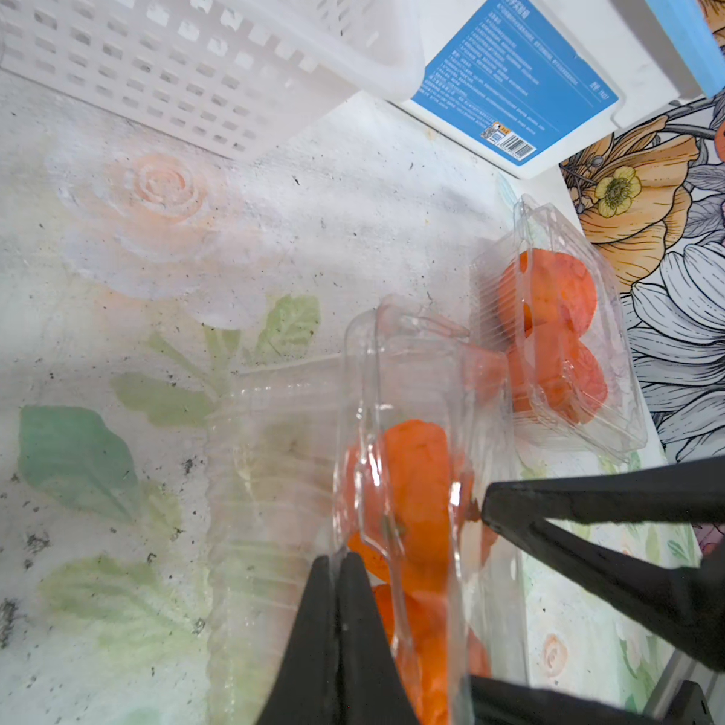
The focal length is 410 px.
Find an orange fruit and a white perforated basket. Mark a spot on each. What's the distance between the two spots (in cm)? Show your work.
Orange fruit: pixel (561, 306), depth ≈ 29.2 cm
White perforated basket: pixel (223, 74), depth ≈ 16.3 cm
Gap across the image ≈ 21.8 cm
Depth gap = 29.2 − 16.3 = 12.9 cm
Distance = √(gap across the image² + depth gap²) = √(21.8² + 12.9²) = 25.3 cm
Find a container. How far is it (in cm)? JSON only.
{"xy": [545, 74], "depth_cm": 33.7}
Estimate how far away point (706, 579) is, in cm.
11.7
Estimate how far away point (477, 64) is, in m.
0.321
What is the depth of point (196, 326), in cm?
19.0
